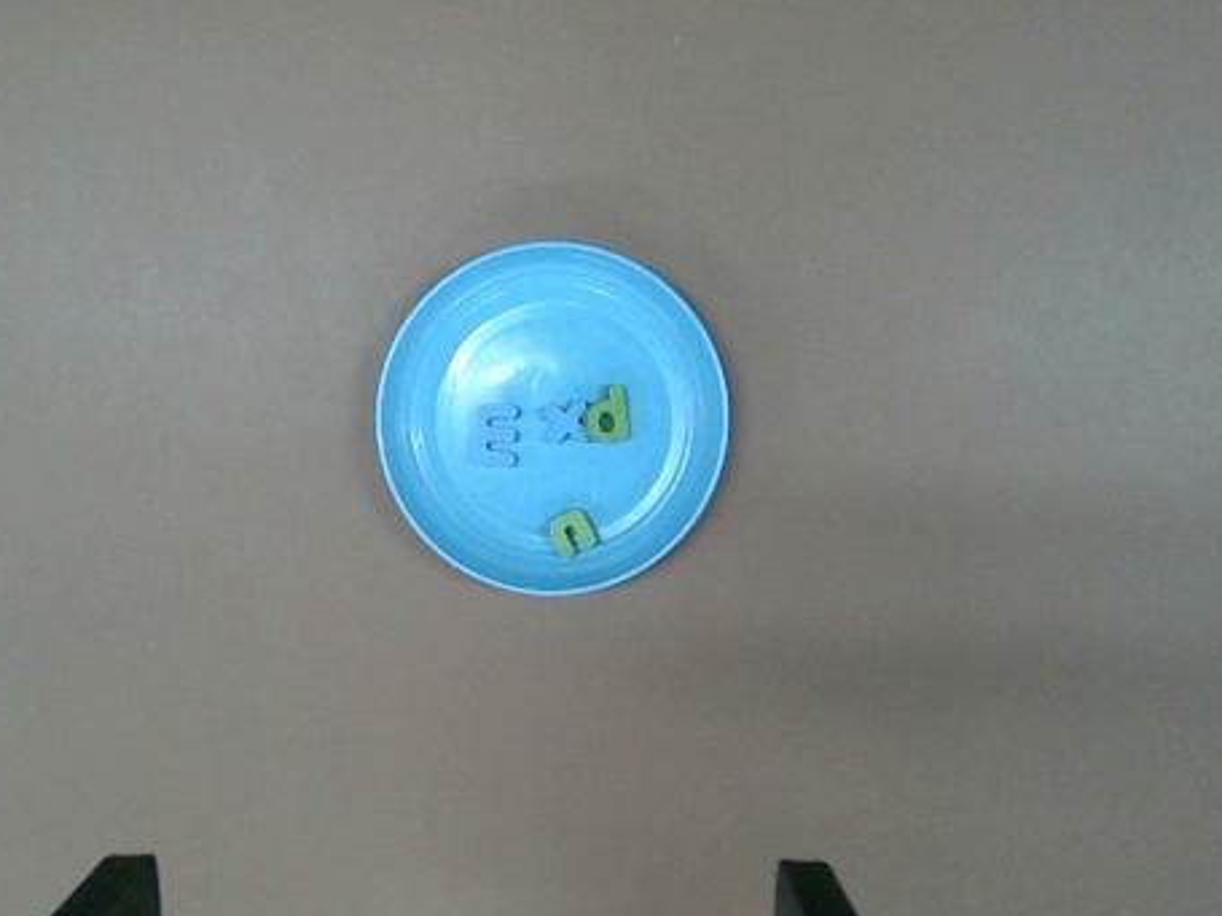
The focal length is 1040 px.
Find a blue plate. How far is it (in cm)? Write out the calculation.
Position in the image: (551, 406)
Opposite edges: (428, 294), (675, 541)
Apparent span = √((675 - 428)² + (541 - 294)²) = 349 px
Actual span ≈ 19.9 cm
Depth = focal length × actual span / apparent span = 1040 × 19.9 / 349 = 59.3 cm
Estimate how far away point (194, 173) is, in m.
0.603
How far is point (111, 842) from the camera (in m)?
0.660
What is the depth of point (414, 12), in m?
0.586
